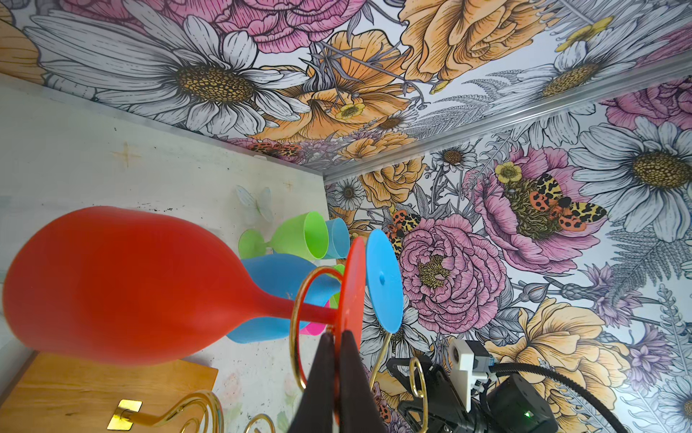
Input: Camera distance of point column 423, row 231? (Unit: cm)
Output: 79.6 cm
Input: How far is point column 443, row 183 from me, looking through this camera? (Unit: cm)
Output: 77.1 cm
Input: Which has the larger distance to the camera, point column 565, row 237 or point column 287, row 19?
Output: point column 565, row 237
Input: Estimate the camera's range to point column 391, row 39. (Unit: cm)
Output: 34.7 cm
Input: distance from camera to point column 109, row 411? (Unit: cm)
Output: 27.1 cm
